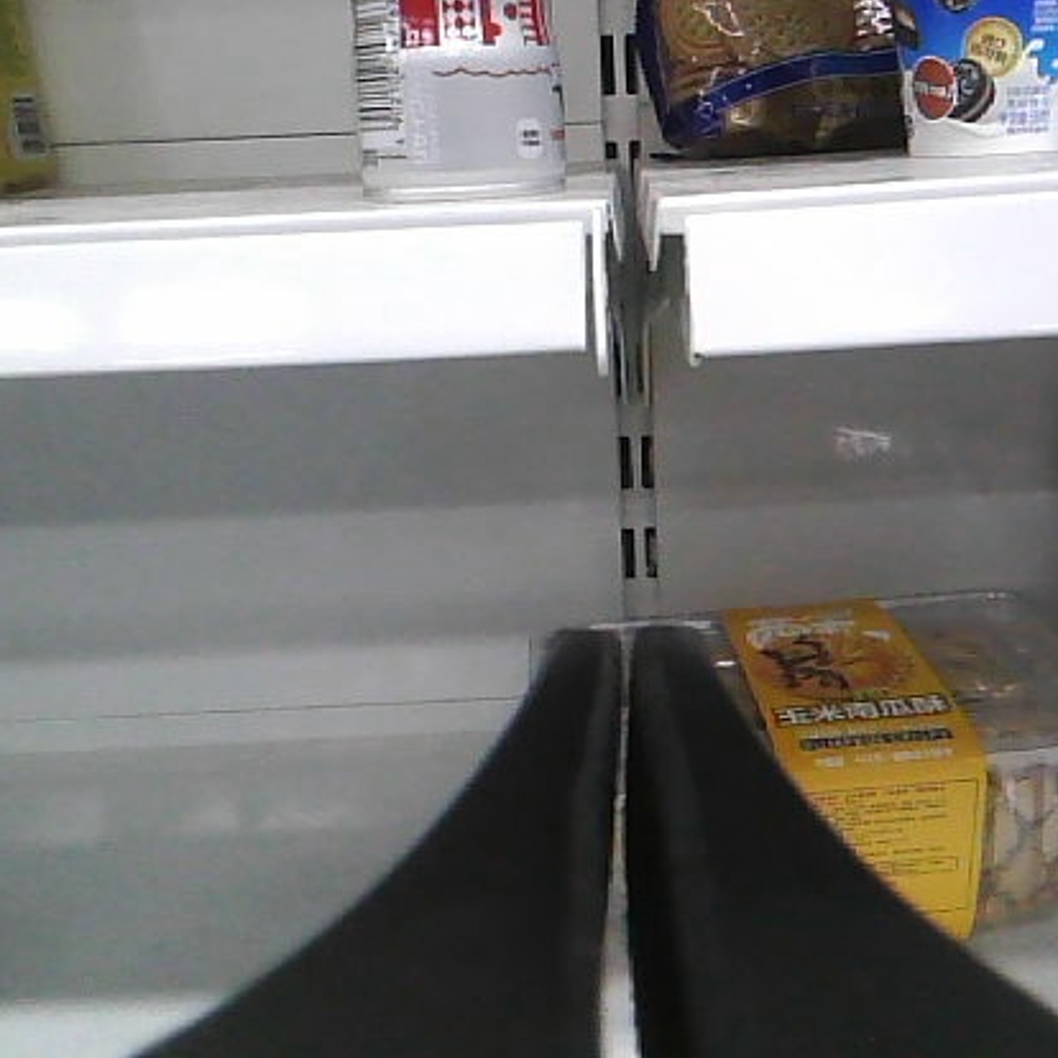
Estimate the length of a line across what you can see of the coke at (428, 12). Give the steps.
Real span ≈ 4.9 cm
Edges: (354, 17), (545, 5)
Span in pixels = √((545 - 354)² + (17 - 5)²) = 191 px
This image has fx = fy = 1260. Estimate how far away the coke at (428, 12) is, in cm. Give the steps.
Distance from the camera = focal length × real span / span in pixels = 1260 × 4.9 / 191 = 32.3 cm
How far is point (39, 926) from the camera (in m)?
0.53
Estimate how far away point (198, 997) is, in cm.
47.6
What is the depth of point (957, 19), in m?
0.39
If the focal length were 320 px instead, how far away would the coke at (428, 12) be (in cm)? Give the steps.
Distance from the camera = focal length × real span / span in pixels = 320 × 4.9 / 191 = 8.2 cm
